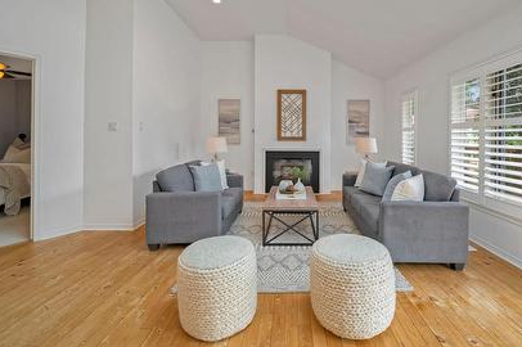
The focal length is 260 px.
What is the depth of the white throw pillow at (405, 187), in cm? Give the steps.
Edge pixels: (392, 194), (424, 193)
Actual size ≈ 32.8 cm
Size in the image = √((424 - 392)² + (194 - 193)²) = 32 px
Depth = focal length · actual size / size in the image = 260 · 32.8 / 32 = 266.5 cm
